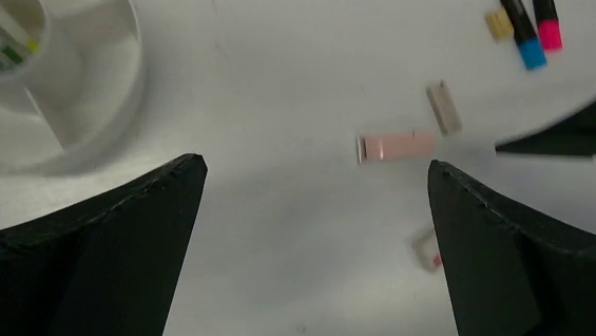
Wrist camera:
* **fingertip advance needed to reach the pink eraser located at (378, 147) (mm):** 136
* **lateral move to align with the pink eraser located at (378, 147) (mm; use signs: + is right):** +48
